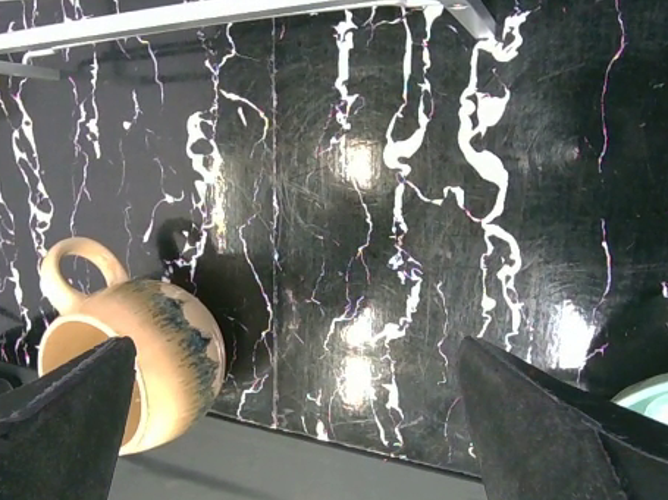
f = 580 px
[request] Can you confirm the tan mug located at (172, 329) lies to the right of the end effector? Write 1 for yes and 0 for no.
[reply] 0
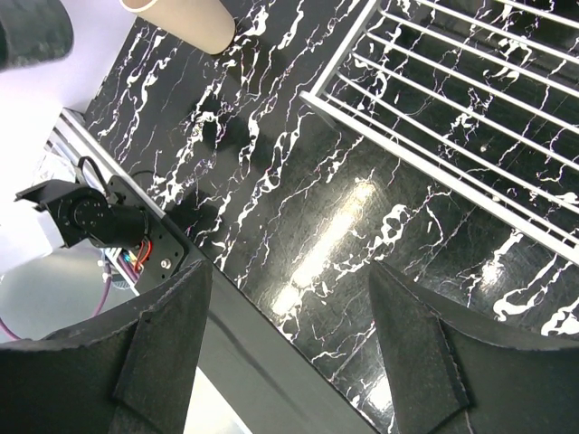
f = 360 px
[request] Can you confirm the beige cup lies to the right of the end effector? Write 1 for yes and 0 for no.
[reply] 0
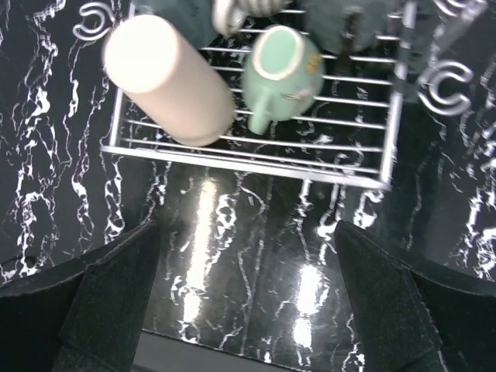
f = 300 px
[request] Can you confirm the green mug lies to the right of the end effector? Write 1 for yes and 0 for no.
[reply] 1
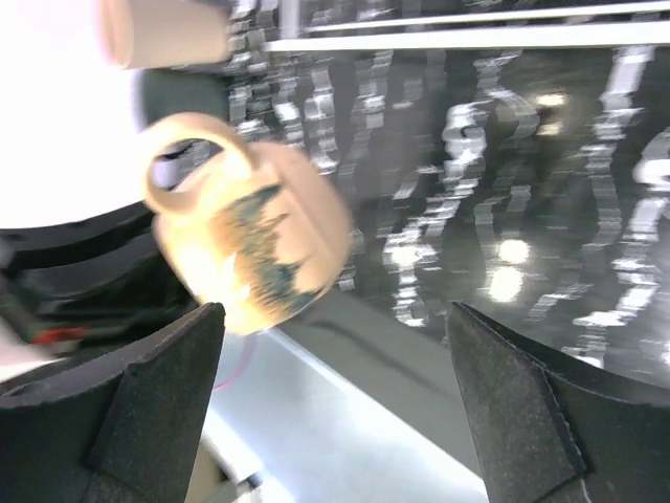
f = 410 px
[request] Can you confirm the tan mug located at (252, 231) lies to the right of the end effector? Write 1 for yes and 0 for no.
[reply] 0
